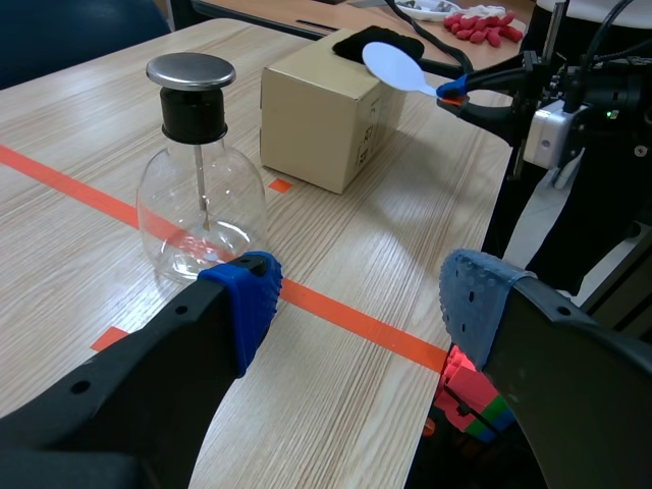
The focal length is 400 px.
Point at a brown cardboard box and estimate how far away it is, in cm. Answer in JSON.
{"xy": [329, 112], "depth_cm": 36.0}
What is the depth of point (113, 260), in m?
0.321
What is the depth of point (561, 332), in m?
0.084
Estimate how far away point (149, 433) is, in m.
0.079
